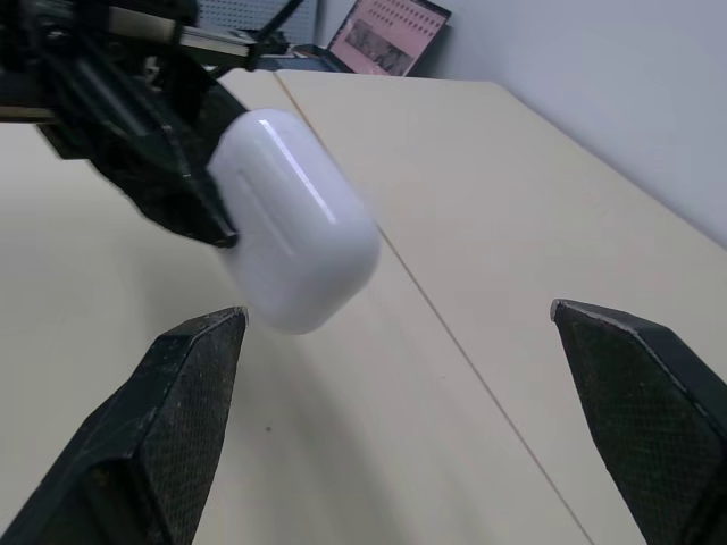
Which is further off, pixel (311, 248) or pixel (215, 61)?
=> pixel (215, 61)
30 centimeters — is pixel (717, 248) closer than that to the camera?
=> no
what is distance of pixel (710, 248) to the camera
=> ~48.9 centimeters
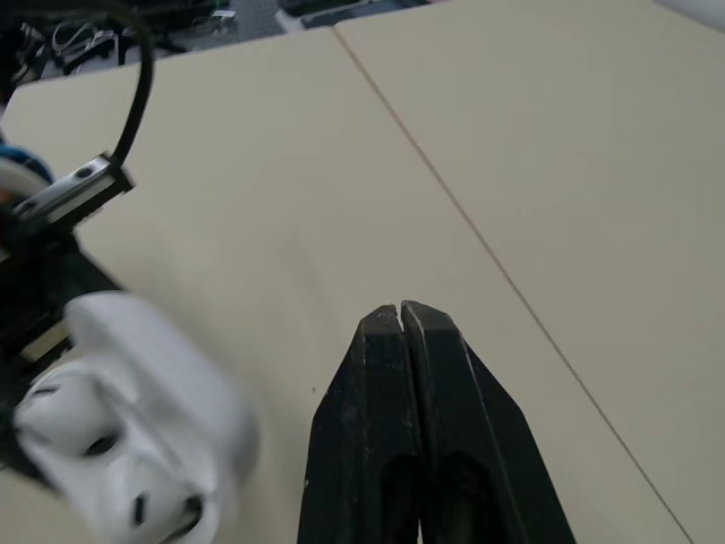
Which is further off, pixel (229, 487) or pixel (41, 309)?
=> pixel (41, 309)
23 centimeters — is pixel (359, 75) closer than that to the camera?
=> no
what is distance of pixel (161, 374) to the camera
=> ~8.3 centimeters
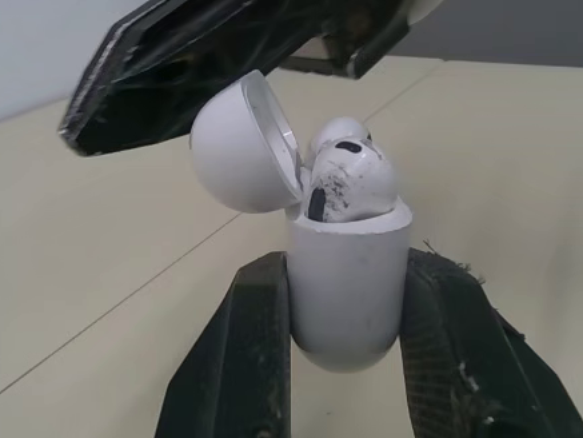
10 centimeters — is pixel (239, 347) closer than that to the camera?
=> yes
what is distance of pixel (444, 327) to the camera
=> ~6.8 centimeters
